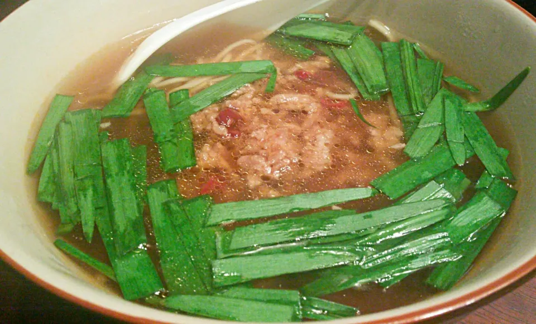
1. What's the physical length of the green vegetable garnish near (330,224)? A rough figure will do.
about 7 cm
